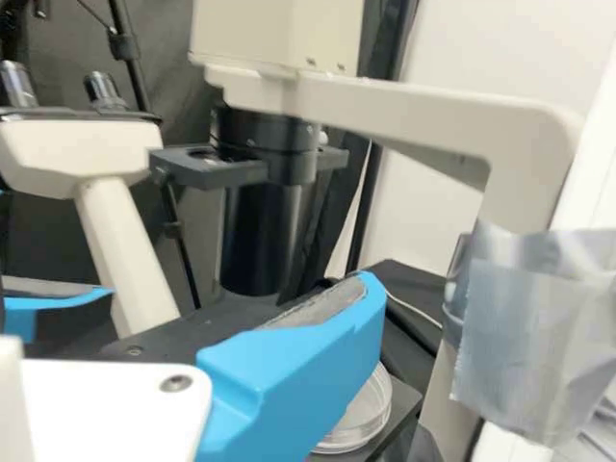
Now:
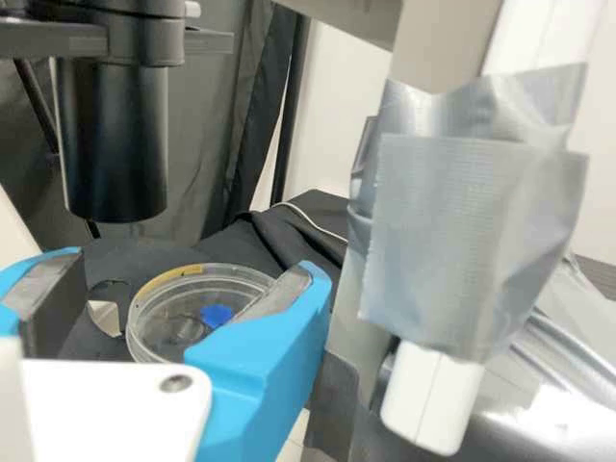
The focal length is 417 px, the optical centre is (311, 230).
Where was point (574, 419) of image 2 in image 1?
out of view
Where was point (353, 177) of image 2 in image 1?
[447, 281]
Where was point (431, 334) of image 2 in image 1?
[510, 419]
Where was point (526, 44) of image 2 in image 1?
[584, 210]
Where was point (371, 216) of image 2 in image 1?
[462, 318]
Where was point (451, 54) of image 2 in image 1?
[527, 209]
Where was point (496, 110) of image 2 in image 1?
[561, 255]
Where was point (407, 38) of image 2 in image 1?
[493, 193]
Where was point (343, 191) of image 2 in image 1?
[419, 262]
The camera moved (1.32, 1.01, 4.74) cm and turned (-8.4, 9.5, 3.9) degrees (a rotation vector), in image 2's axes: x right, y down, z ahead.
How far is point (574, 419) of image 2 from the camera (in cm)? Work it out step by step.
Match in image 1: out of view, so can't triangulate
Depth by eye ~ 11.7 cm
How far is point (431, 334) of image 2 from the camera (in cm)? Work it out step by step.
Match in image 1: (510, 419)
Lens distortion: small
Corrected for the turn = (510, 419) rotated by (8.4, -9.5, -3.9) degrees = (432, 330)
Shift in y = 330 - 334 = -4 px, too small to triangulate
Depth by eye ~ 10.4 cm
